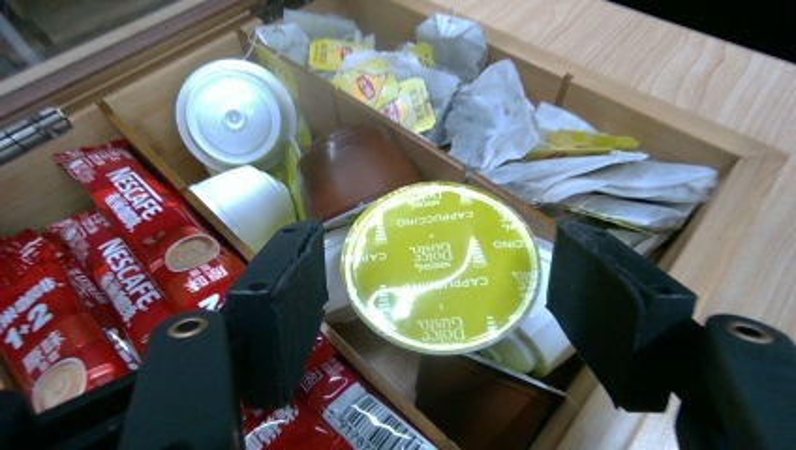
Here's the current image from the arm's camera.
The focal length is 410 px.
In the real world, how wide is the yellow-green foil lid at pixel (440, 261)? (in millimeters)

50 millimeters

